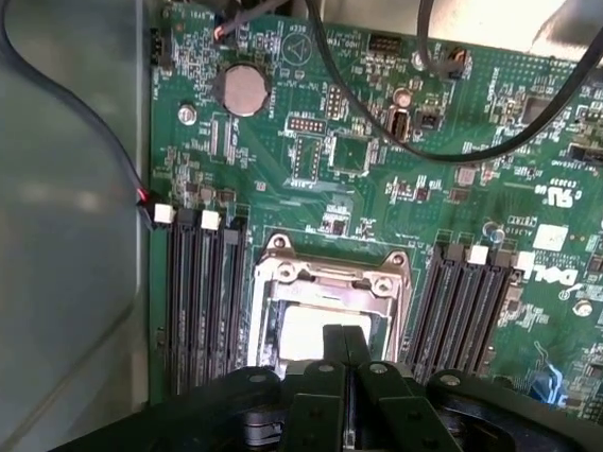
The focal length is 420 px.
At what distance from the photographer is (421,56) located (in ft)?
0.54

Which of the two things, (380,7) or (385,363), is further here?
(380,7)

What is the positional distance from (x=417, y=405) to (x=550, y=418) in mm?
27

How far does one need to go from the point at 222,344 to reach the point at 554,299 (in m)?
0.17

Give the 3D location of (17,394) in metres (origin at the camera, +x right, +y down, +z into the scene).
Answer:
(-0.086, 0.051, 0.127)

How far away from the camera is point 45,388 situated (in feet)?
0.47

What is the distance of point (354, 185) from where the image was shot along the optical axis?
188 millimetres

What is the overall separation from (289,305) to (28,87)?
13.6 cm

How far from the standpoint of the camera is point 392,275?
0.20m

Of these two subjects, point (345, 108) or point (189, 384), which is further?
point (189, 384)

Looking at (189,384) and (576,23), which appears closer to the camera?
(576,23)

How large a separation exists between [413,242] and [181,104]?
12.2 cm

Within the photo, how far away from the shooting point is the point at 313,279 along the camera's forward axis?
19.9cm

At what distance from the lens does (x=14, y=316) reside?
0.396 feet

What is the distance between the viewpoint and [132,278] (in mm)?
200

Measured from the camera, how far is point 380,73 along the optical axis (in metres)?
0.17

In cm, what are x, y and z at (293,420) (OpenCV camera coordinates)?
(-0.2, 3.8, 8.2)

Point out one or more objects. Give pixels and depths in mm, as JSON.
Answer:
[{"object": "green motherboard", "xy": [322, 153], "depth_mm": 184}, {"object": "cpu", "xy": [302, 333], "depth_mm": 206}]
